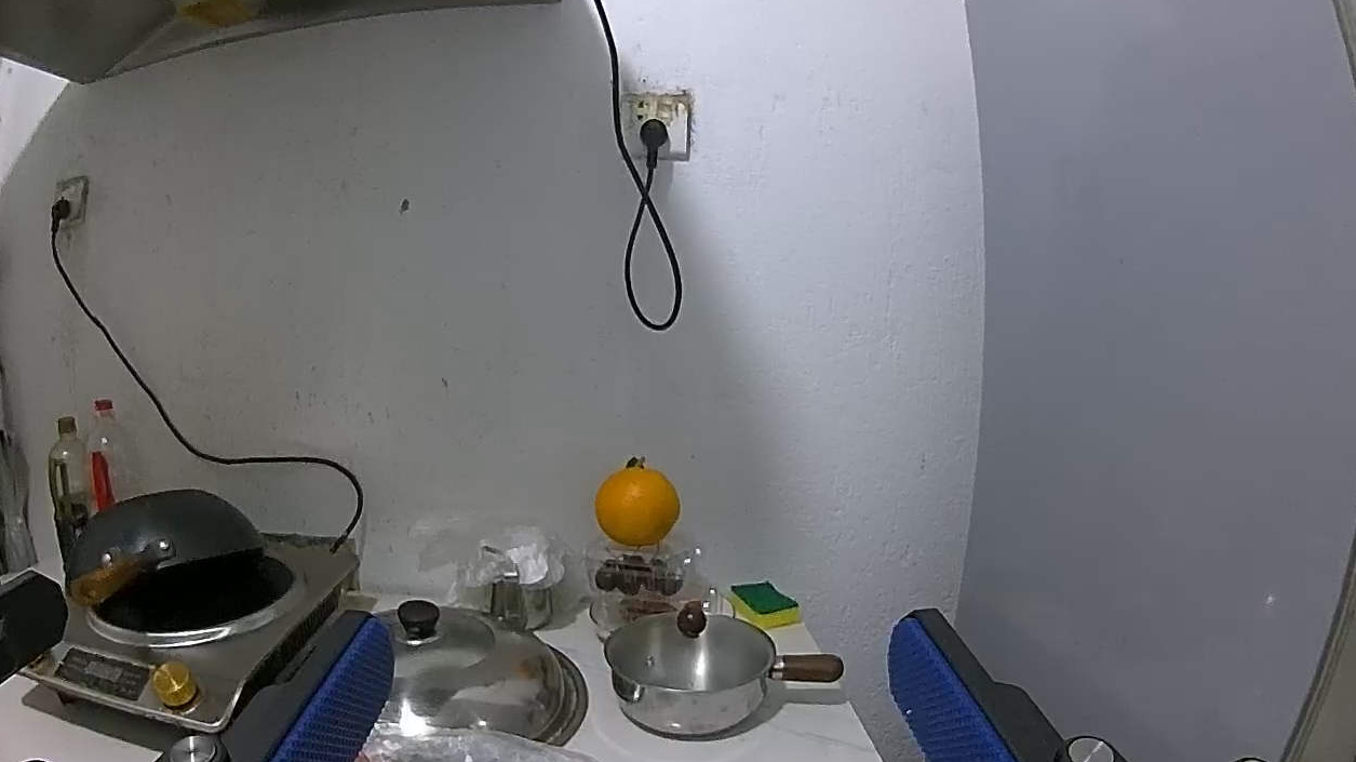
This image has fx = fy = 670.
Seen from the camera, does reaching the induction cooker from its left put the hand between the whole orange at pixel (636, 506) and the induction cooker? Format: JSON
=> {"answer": "no"}
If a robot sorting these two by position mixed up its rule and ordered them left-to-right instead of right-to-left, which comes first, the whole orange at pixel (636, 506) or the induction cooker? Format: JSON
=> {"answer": "the induction cooker"}
